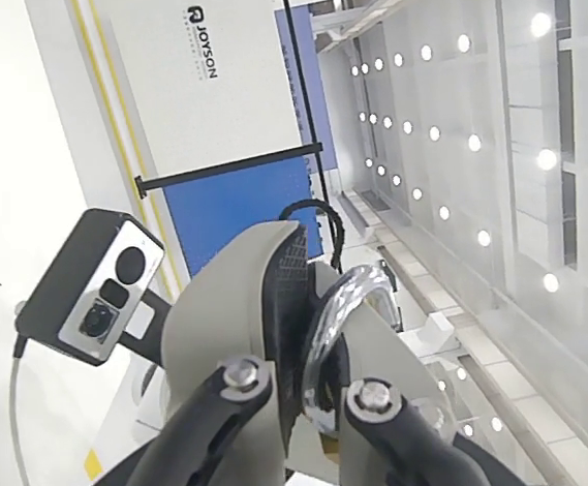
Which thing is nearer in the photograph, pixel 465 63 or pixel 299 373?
pixel 299 373

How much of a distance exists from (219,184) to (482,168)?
15.046 feet

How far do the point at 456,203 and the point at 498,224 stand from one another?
968 mm

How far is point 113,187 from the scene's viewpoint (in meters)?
2.734

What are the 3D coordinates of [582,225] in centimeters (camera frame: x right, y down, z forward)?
(302.0, -18.5, 499.8)

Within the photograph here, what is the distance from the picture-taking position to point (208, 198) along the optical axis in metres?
2.988

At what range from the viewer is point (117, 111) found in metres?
2.808

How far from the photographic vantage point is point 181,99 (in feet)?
9.068

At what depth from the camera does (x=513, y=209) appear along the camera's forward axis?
6.011 m

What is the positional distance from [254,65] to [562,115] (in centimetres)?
381.1

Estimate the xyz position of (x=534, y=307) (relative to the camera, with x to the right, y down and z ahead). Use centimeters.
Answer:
(300.1, 79.9, 594.4)

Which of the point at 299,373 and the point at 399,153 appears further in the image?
the point at 399,153

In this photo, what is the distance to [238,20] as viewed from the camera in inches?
103.37

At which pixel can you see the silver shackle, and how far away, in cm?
(343, 309), 11.3 cm

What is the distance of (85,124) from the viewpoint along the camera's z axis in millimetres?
2507

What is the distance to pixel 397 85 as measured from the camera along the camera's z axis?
784.2cm

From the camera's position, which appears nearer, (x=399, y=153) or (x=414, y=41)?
(x=414, y=41)

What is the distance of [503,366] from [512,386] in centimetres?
31.3
